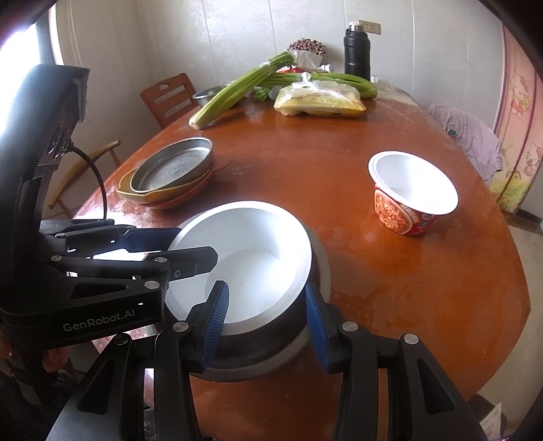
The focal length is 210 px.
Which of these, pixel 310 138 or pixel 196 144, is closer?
pixel 196 144

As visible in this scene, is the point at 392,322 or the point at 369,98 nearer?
the point at 392,322

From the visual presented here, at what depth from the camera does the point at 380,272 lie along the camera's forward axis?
0.572ft

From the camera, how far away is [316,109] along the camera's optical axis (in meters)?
0.402

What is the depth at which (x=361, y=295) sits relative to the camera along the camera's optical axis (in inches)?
6.43

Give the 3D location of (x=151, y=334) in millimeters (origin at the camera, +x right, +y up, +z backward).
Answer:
(-79, -70, -115)

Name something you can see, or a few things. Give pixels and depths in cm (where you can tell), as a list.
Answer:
- black flask (356,51)
- bagged yellow package (318,99): 39.4 cm

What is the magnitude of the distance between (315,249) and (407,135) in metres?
0.413

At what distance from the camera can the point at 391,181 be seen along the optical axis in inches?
8.62

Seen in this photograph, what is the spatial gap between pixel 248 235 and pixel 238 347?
0.098 metres

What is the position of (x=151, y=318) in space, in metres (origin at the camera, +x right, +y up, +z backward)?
(-0.050, -0.037, -0.075)

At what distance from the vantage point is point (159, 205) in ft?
0.779

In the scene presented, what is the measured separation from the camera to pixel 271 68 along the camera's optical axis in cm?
48.1

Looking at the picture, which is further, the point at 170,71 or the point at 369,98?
the point at 170,71

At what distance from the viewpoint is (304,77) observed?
1.359 feet

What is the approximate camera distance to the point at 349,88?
1.434 feet

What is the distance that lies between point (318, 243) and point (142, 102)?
1.504 metres

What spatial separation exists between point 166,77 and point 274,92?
1.127 metres
